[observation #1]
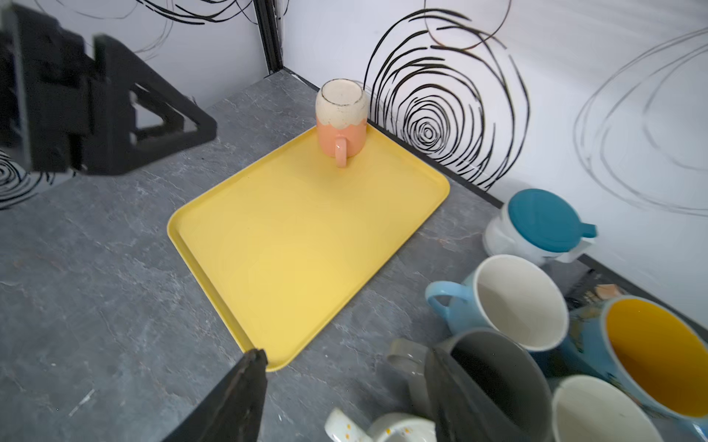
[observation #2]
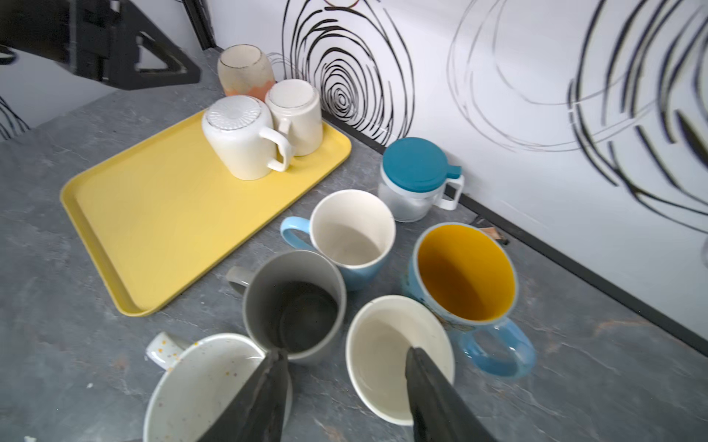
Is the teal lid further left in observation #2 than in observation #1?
yes
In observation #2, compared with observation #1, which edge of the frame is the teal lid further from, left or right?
right
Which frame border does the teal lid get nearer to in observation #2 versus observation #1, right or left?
left
